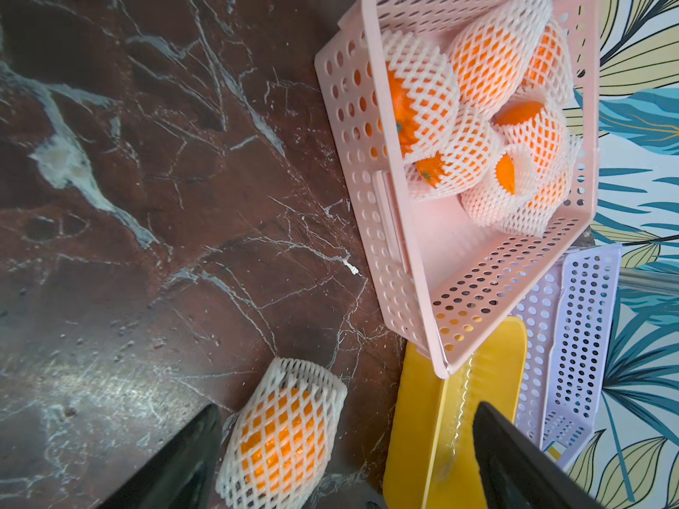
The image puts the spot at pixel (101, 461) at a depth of 17.9 cm.
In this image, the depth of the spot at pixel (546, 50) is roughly 28.5 cm.
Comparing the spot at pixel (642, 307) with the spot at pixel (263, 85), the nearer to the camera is the spot at pixel (263, 85).
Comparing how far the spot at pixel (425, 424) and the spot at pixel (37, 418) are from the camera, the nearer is the spot at pixel (37, 418).
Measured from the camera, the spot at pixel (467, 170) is 23.8 cm away.
